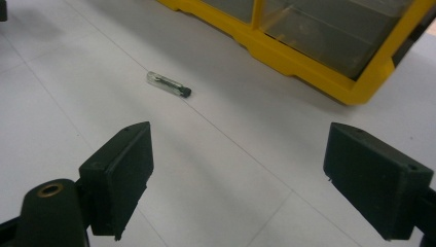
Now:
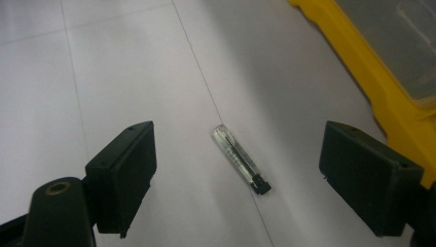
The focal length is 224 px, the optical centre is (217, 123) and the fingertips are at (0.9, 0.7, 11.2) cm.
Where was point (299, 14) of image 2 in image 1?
[181, 14]
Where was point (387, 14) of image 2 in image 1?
out of view
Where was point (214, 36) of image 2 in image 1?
[132, 38]
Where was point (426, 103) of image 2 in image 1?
[251, 21]
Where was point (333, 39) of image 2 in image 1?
[202, 16]
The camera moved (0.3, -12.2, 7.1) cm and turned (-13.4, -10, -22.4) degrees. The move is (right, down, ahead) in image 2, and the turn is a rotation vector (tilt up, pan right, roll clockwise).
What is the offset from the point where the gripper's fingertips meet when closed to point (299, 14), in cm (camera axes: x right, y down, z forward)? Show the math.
Same point in image 1: (181, 14)
Lens distortion: small
Corrected for the turn = (181, 14) rotated by (13.4, 10, 22.4) degrees = (280, -59)
Disparity in y = -59 - 14 = -73 px
Pixels from centre = -59 - 123 = -182 px
Depth = (focal length × move down - pixels from centre × move ahead) / disparity = (224 × (-12.2) - (-182) × 7.1) / (-73) = (-2732.8 - (-1292.2)) / (-73) = -1440.6 / (-73) = 19.7 cm
Right of the camera = (x - centre x) × depth / focal length = (299 - 217) × 19.7 / 224 = 7.2 cm
Down from the camera = (y - centre y) × depth / focal length = (14 - 123) × 19.7 / 224 = -9.6 cm
From the fingertips = (right, down, depth) - fingertips = (7.2, -9.6, 19.7) - (0.9, 0.7, 11.2) = (6.3, -10.3, 8.5) cm
Between the fingers? no
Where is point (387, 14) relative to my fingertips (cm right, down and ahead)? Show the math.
Same point in image 1: out of view, so can't triangulate
Depth by eye ≈ 13.8 cm
Right of the camera = (x - centre x) × depth / focal length = (387 - 217) × 13.8 / 224 = 10.5 cm
Down from the camera = (y - centre y) × depth / focal length = (14 - 123) × 13.8 / 224 = -6.7 cm
From the fingertips = (right, down, depth) - fingertips = (10.5, -6.7, 13.8) - (0.9, 0.7, 11.2) = (9.6, -7.4, 2.6) cm
Between the fingers? no
